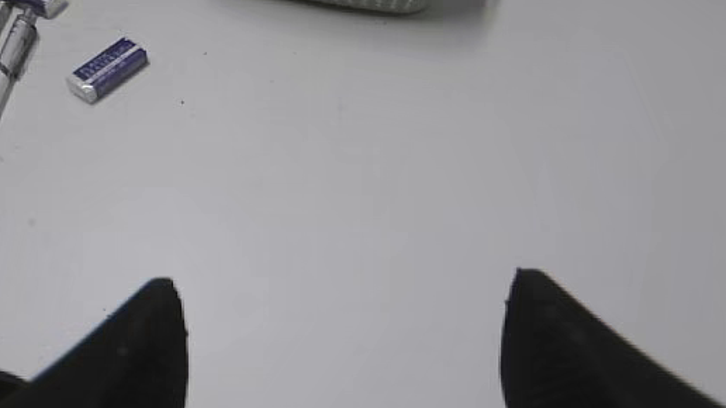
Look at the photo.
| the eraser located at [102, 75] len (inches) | 2 |
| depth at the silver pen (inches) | 17 |
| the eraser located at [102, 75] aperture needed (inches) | 1 |
